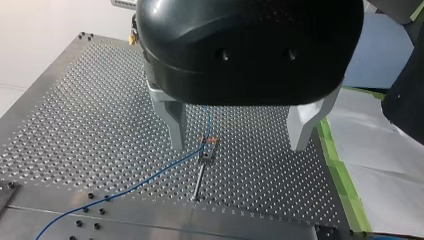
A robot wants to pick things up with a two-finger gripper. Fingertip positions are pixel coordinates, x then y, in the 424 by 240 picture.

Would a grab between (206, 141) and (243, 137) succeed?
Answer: No

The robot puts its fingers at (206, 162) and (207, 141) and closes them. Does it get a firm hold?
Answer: Yes

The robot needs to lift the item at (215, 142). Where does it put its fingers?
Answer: [[194, 155], [220, 148]]

